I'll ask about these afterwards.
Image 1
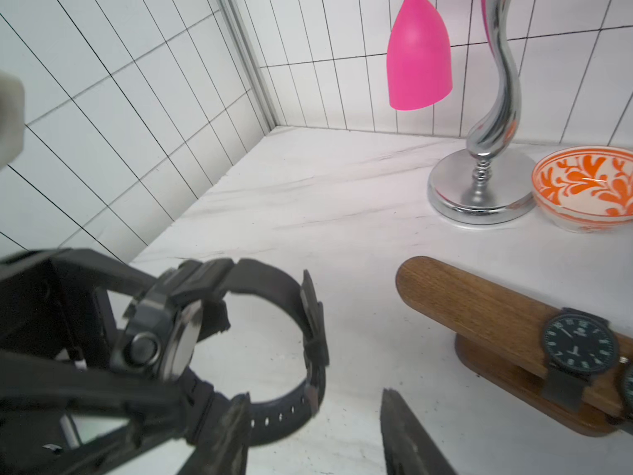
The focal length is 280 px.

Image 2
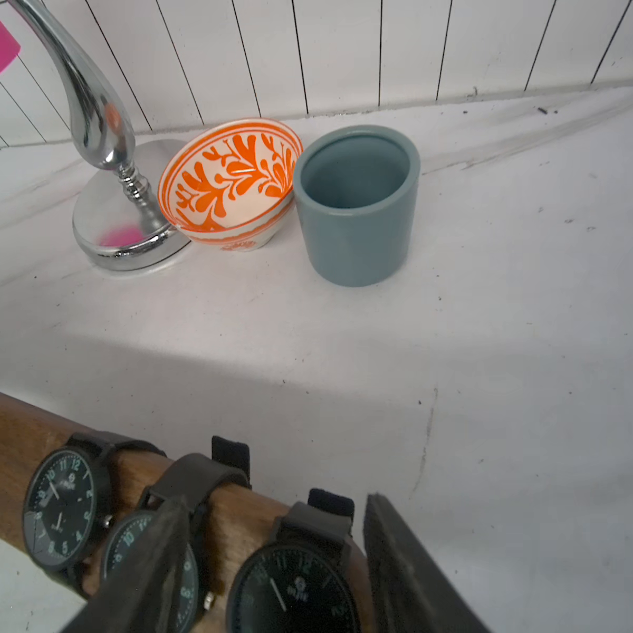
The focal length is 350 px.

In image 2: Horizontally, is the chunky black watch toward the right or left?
Left
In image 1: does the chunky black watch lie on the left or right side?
Right
